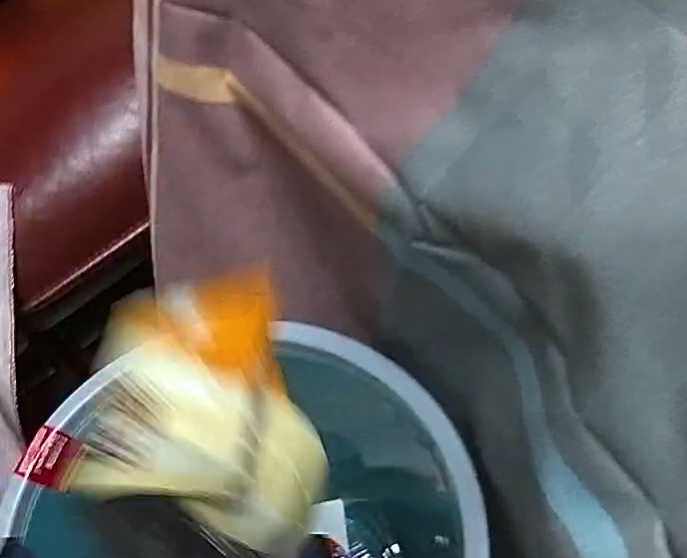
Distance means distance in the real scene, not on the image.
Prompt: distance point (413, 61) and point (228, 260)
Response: 15.8 centimetres

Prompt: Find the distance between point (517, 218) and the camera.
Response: 16.3 centimetres

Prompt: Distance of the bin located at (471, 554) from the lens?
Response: 22.2 centimetres

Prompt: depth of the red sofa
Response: 46.8 centimetres

